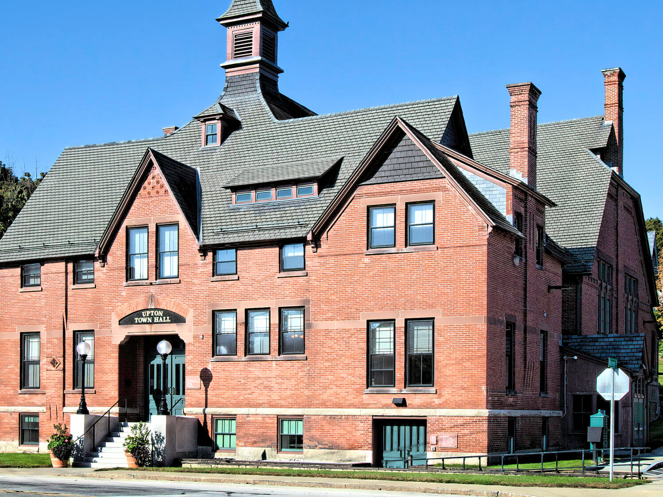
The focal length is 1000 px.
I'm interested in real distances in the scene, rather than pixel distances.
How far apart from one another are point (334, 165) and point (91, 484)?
1370 centimetres

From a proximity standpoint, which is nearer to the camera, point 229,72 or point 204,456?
point 204,456

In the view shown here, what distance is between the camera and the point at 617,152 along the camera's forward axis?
4616 cm

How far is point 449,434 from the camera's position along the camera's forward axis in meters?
30.4

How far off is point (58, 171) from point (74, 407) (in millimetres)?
10686

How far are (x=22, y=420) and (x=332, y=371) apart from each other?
13.5 m

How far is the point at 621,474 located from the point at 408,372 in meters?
7.14

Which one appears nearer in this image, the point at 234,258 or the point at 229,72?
the point at 234,258

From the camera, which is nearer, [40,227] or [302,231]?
[302,231]

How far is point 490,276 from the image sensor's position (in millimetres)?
30491

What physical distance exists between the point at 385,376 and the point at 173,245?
9.44 meters

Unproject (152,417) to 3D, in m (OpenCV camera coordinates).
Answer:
(-5.84, 5.53, 32.75)

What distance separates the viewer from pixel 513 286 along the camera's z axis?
32.4 meters

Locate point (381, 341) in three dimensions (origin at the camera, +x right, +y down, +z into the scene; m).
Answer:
(1.60, 2.95, 31.94)

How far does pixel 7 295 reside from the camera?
39.2 metres

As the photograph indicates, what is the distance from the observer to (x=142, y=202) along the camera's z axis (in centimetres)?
3632

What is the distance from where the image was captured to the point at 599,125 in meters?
45.6

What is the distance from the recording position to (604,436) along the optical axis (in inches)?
1410

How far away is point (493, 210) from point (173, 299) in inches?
468

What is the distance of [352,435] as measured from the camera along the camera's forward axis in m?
31.8

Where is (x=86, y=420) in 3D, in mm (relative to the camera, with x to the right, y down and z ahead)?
(-8385, 5861, 34233)
